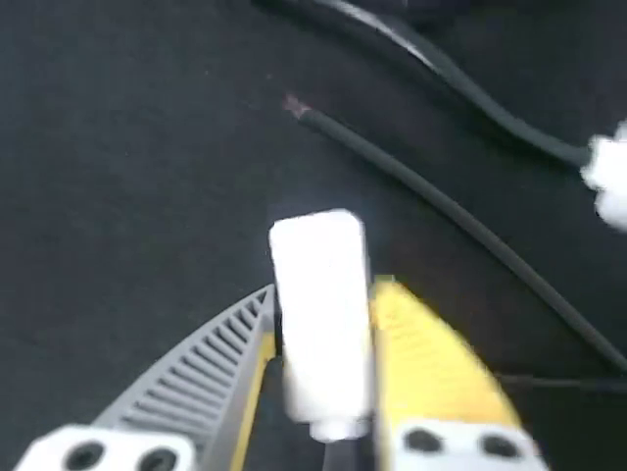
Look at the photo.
**Tell me the distance from the viewpoint to the spot at <300, 275>. Answer in cm.**
10.6 centimeters

**How far is the spot at <485, 263> located from the spot at <586, 146> in cm?**
4.1 centimeters

**From where this photo was taken, how far away is the spot at <485, 263> in cm?**
12.5 centimeters

**distance from camera to the spot at <382, 117> in cm?**
12.4 centimeters

**Give me the depth of the spot at <586, 146>. Answer in cm.**
12.0 centimeters

**Give me the range from the camera to the spot at <285, 138>. Answer in cm.**
12.5 centimeters

**Please tell me the depth of the spot at <225, 140> as seen from the camera. Answer in cm.**
12.6 centimeters

**depth of the spot at <183, 347>
Answer in cm.**
9.8 centimeters

